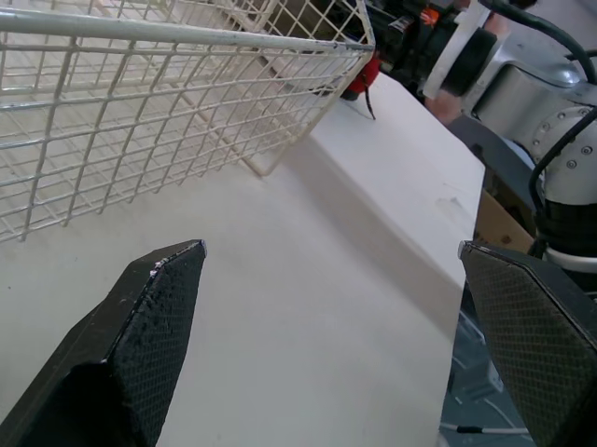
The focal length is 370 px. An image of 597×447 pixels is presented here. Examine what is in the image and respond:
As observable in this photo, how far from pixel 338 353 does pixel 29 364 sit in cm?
13.9

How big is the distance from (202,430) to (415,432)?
0.404ft

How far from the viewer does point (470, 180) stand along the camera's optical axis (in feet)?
1.825

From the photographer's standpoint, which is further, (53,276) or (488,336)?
(53,276)

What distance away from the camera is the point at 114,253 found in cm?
16.1

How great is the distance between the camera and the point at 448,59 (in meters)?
0.275

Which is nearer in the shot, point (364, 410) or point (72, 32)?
point (72, 32)

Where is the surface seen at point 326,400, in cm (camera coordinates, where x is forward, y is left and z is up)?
(17.9, -1.3, -8.8)

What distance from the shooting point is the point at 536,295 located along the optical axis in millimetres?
69

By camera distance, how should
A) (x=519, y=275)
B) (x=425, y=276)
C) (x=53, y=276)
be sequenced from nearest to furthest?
(x=519, y=275) → (x=53, y=276) → (x=425, y=276)

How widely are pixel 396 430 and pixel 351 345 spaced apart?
49 mm

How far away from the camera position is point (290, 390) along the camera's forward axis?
17.1cm

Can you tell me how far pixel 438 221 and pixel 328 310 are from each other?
229 mm

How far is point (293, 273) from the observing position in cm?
22.0

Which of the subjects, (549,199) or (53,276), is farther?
(549,199)

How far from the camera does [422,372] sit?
0.233m

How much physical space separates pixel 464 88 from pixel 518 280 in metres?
0.253

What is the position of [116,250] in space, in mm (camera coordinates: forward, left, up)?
(162, 81, -13)

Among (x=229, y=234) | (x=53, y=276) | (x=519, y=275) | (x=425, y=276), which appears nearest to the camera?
(x=519, y=275)

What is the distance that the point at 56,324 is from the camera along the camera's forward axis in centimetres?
13.2

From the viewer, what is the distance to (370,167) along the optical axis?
37.4 centimetres

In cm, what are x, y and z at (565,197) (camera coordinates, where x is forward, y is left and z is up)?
(26.2, -19.2, 1.7)

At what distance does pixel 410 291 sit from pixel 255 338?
15.0 centimetres
